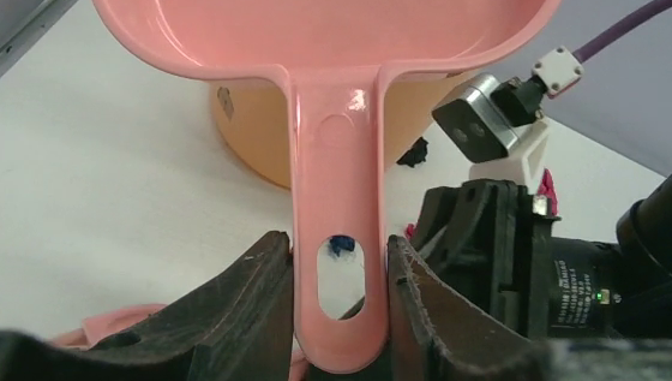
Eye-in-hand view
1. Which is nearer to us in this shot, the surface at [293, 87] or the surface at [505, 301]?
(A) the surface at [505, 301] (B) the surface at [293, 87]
B
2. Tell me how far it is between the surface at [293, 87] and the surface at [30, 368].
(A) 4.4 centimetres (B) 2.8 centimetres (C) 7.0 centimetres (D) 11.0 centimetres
D
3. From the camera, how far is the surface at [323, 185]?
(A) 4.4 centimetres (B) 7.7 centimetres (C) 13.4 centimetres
C
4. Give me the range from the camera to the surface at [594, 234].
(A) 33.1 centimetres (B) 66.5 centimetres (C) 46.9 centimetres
B
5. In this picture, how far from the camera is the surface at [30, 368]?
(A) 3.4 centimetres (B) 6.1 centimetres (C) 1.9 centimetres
A
